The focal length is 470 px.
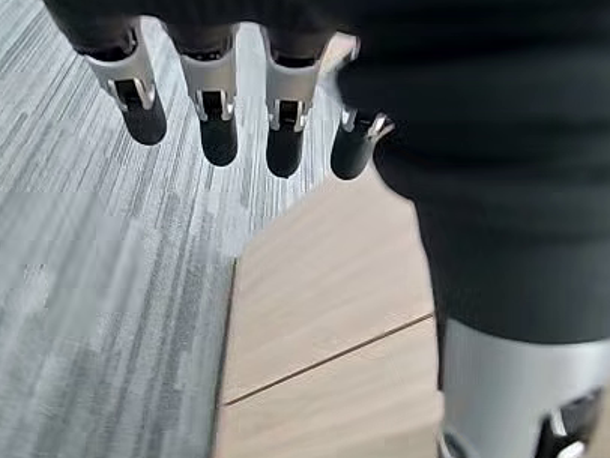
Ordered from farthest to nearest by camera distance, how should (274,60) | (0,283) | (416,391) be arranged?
(0,283), (416,391), (274,60)

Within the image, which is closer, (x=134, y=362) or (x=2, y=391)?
(x=2, y=391)

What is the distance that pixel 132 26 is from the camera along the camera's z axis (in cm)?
12.8

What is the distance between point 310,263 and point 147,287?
12.77 inches

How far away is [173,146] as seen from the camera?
47.39 inches

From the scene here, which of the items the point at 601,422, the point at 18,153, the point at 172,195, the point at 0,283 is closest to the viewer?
the point at 601,422

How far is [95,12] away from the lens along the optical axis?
0.087 m

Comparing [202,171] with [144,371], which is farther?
[202,171]

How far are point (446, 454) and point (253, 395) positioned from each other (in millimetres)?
766

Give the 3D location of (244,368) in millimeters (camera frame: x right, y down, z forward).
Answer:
(-114, 265, 869)

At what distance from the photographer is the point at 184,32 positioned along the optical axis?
0.417ft

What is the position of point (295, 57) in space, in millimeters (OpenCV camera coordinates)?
(-4, -51, 152)

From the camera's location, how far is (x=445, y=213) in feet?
0.211

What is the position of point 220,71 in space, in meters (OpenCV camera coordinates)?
(-0.029, -0.053, 0.167)

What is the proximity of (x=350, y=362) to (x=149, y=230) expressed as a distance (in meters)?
0.543

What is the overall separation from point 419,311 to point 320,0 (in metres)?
0.611

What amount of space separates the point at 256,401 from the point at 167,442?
0.555ft

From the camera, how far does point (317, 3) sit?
0.065m

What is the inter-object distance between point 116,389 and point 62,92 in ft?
2.170

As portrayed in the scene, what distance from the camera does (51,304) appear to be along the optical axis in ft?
2.427

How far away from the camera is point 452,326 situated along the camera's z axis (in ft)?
0.246

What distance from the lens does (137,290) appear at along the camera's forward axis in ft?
2.898
